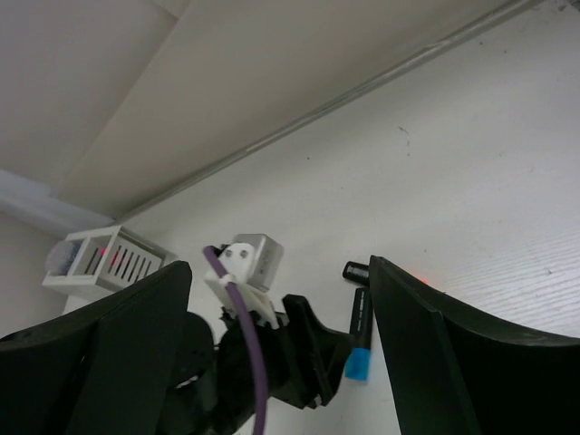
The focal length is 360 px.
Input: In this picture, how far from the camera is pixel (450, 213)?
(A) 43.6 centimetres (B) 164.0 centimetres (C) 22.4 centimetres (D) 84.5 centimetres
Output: A
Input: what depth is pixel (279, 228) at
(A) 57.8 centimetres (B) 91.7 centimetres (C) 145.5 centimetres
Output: A
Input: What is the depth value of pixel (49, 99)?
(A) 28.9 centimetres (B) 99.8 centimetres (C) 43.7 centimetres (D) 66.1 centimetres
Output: D
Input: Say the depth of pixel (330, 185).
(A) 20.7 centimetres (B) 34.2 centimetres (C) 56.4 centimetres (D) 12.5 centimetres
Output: C
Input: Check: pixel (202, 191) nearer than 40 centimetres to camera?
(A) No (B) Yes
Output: A
